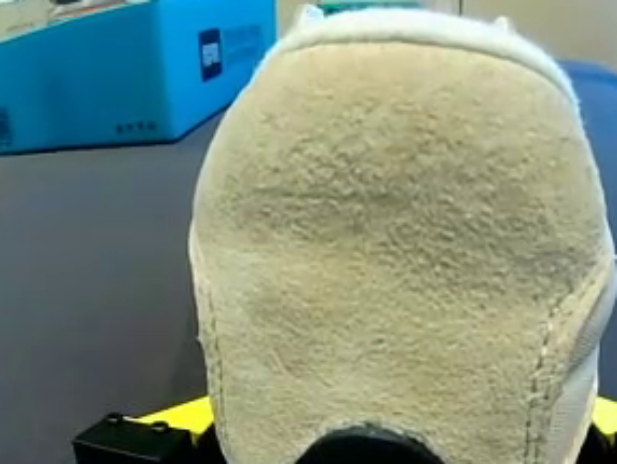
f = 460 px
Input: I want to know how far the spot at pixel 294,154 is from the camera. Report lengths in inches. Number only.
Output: 2.4
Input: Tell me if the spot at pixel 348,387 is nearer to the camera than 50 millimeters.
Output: no
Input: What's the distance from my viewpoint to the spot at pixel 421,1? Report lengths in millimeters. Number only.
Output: 2022
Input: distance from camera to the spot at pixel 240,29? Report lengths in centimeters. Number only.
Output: 55.2
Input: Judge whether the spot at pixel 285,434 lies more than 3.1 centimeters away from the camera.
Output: yes
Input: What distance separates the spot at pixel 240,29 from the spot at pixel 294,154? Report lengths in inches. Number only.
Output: 22.0
